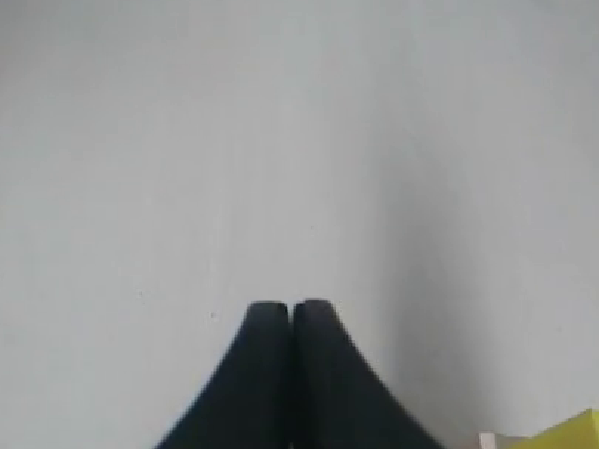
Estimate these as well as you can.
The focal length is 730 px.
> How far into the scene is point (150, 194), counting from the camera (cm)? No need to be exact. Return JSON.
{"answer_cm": 45}
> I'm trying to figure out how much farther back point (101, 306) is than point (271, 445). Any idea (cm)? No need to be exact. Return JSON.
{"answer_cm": 32}
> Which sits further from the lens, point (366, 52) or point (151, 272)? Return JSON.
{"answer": "point (366, 52)"}
